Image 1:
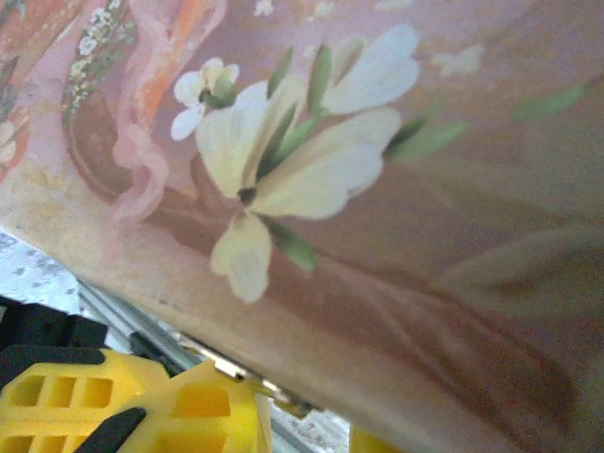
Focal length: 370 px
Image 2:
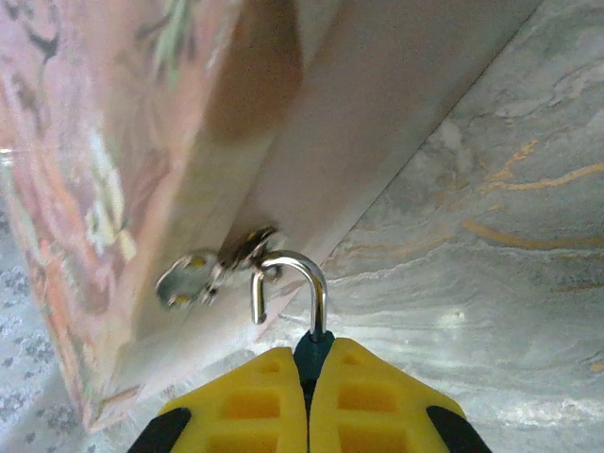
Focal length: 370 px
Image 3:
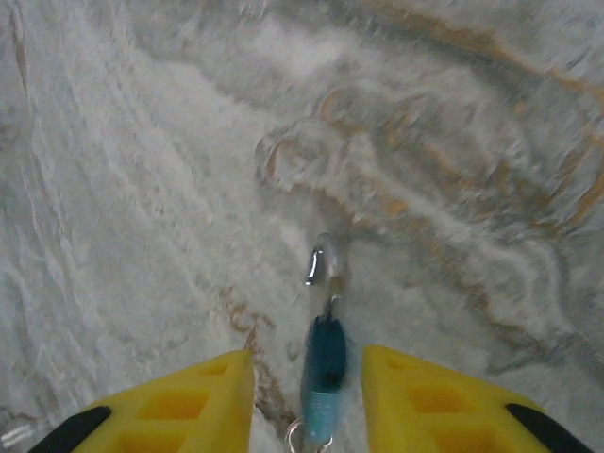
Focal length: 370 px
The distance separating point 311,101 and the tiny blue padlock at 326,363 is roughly 3.2 in.
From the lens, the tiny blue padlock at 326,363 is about 4.1 in away.
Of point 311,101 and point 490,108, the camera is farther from point 311,101.
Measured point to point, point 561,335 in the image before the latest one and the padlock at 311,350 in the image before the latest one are 2.8 in apart.
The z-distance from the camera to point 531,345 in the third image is 3.7 in.
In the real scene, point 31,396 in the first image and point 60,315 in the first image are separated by 2.3 in, point to point.
